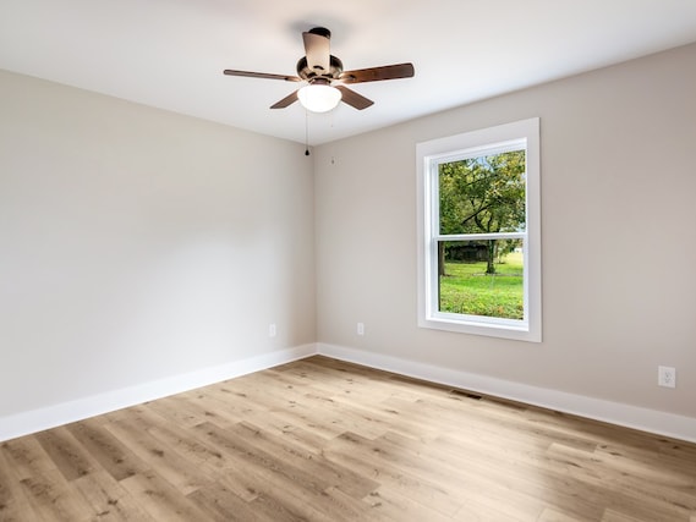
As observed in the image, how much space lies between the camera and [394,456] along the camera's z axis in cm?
246

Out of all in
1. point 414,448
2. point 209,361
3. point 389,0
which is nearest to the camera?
point 389,0

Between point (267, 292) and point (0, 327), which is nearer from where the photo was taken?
point (0, 327)

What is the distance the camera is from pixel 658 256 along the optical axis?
2.74 meters

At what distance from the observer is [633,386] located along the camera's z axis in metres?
2.84

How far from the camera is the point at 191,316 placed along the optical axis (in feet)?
12.1

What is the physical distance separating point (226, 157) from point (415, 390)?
9.13 ft

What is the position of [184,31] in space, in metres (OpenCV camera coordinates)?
(-0.93, -1.30, 2.30)

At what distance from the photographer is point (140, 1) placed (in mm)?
2014

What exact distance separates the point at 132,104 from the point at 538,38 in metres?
2.98

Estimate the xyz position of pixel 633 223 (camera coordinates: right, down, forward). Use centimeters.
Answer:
(190, -25, 282)

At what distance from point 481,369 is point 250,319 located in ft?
7.36

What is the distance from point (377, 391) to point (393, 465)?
47.5 inches

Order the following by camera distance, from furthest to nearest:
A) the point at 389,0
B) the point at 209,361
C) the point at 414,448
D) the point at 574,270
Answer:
the point at 209,361
the point at 574,270
the point at 414,448
the point at 389,0

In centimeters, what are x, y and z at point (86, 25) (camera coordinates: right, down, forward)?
(-143, -129, 220)

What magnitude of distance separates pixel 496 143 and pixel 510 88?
0.42m

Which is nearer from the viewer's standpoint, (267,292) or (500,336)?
(500,336)

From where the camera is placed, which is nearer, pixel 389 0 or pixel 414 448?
pixel 389 0

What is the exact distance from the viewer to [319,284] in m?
4.85

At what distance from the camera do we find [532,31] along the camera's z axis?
94.2 inches

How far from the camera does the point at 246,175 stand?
163 inches

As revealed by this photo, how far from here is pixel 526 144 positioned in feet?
10.7

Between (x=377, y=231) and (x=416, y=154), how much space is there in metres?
0.85
